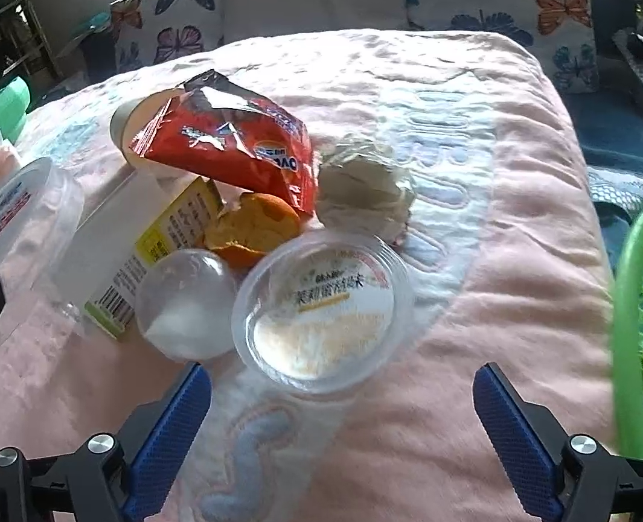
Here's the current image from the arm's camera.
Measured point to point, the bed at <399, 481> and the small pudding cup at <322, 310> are 7.2cm apart.
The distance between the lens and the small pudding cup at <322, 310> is 13.3cm.
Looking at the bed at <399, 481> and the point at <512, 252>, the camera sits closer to the bed at <399, 481>.
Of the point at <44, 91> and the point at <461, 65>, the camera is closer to the point at <461, 65>.
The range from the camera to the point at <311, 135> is 26.8cm.
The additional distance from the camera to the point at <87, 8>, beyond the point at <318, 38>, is 74.8cm.
